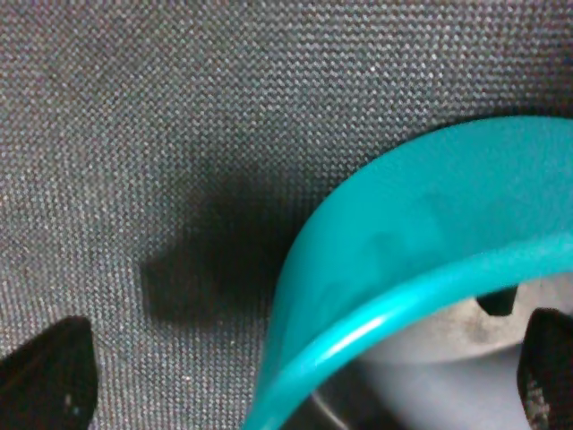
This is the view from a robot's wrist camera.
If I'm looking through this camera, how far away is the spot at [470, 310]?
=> About 13.4 cm
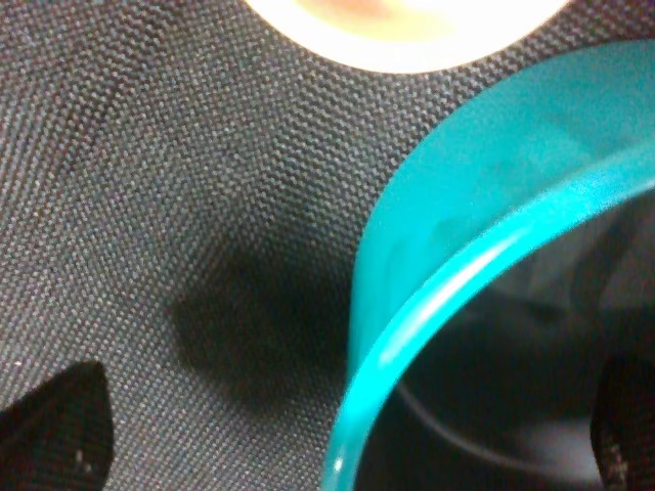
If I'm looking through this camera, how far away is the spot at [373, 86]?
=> About 12.1 cm
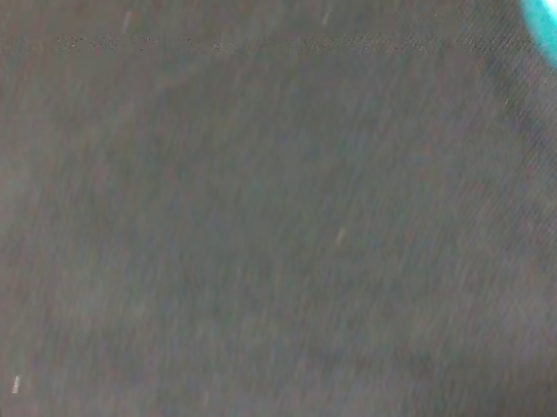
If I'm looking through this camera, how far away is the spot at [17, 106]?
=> About 36.4 cm
